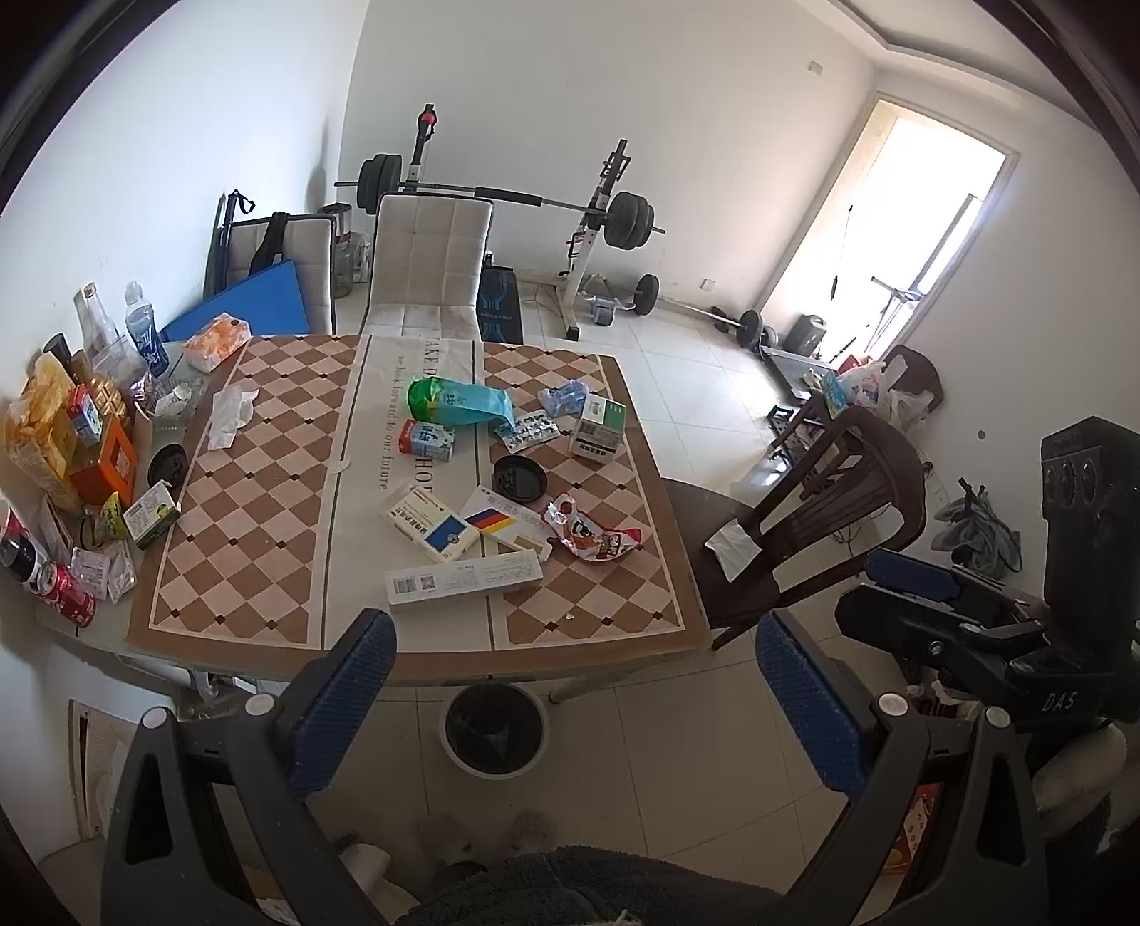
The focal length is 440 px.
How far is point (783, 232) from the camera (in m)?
2.336
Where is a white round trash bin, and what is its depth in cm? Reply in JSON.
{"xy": [496, 724], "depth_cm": 97.1}
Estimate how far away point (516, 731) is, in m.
0.952
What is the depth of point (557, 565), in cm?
58.6
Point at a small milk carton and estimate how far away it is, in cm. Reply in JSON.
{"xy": [596, 439], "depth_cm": 68.2}
